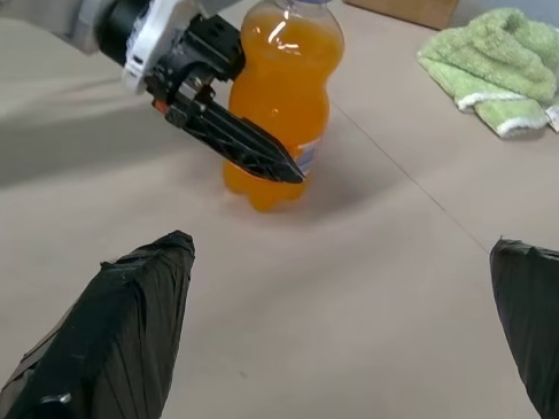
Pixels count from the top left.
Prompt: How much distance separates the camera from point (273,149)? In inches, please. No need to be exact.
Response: 10

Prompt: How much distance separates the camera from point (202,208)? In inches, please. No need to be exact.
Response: 11

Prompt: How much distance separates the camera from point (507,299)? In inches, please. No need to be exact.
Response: 4

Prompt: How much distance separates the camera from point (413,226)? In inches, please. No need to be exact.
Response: 12

